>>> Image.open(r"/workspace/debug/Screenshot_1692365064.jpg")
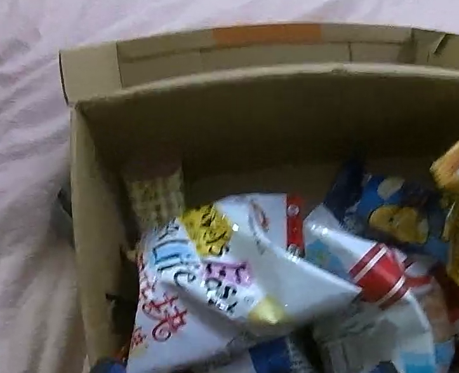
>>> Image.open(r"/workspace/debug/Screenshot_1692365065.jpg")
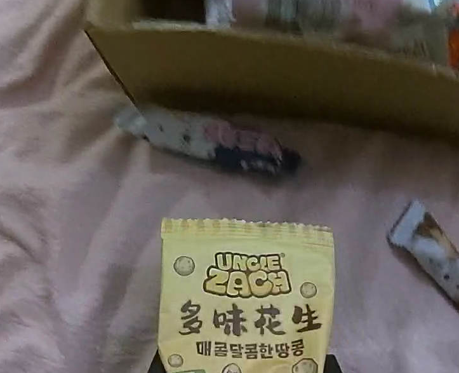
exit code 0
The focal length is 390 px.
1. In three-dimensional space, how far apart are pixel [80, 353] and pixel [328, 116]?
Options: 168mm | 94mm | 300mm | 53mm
168mm
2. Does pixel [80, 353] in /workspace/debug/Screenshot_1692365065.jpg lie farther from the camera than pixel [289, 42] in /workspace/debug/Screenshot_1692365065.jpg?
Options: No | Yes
Yes
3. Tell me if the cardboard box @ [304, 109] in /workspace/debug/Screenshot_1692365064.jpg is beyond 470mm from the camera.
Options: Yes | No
No
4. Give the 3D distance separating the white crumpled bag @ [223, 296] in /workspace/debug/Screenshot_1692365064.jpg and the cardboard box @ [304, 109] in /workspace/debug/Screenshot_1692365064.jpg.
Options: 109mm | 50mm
109mm
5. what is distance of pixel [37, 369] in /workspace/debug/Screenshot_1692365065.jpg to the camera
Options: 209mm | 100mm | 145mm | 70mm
145mm
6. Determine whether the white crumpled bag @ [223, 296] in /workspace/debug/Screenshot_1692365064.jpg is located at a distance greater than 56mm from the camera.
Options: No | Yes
Yes
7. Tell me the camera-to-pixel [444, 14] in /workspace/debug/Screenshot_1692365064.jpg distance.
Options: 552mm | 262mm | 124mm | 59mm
552mm
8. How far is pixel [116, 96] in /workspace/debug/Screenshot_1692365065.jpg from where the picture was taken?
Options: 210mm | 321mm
210mm
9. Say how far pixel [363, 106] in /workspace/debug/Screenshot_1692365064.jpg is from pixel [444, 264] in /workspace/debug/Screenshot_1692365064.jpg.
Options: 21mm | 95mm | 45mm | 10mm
95mm
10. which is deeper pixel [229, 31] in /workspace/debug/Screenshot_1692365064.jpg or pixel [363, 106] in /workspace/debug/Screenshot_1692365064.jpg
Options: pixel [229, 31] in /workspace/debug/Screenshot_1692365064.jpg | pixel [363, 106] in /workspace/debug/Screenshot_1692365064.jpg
pixel [229, 31] in /workspace/debug/Screenshot_1692365064.jpg
